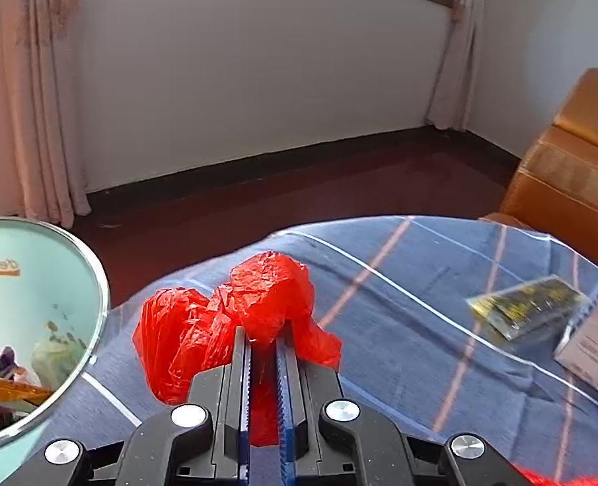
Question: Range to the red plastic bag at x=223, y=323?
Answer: Somewhere near 11.0 cm.

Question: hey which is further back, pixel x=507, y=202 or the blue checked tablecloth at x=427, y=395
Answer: My answer is pixel x=507, y=202.

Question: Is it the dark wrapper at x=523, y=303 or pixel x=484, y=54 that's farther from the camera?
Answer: Pixel x=484, y=54 is further.

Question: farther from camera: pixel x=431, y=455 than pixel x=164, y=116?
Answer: No.

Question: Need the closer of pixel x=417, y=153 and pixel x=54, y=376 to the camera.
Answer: Pixel x=54, y=376 is the nearer one.

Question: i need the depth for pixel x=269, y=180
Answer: Maybe 171.1 cm.

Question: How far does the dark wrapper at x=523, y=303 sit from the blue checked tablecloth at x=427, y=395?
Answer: That's roughly 12.4 cm.

